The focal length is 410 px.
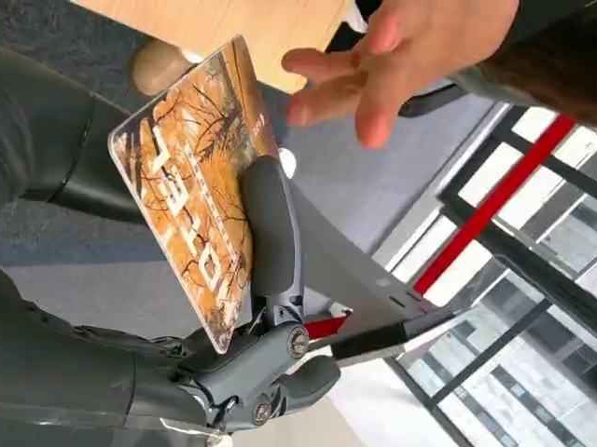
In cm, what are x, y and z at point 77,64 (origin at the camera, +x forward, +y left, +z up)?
(103.9, 59.5, 43.0)

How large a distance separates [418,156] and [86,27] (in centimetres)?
195.6

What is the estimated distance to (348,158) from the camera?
208.5 cm

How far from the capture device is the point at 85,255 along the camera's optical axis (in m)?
1.542

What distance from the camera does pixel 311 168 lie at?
1.955m

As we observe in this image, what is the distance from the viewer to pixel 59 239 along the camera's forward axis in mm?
1423

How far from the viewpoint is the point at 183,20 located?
0.394 m

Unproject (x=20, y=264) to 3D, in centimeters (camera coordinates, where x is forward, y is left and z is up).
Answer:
(138.9, 102.0, -14.9)

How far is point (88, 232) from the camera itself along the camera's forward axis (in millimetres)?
1479

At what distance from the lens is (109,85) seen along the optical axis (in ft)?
3.707

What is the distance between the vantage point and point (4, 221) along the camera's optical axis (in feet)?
4.093

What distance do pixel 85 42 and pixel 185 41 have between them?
0.796m
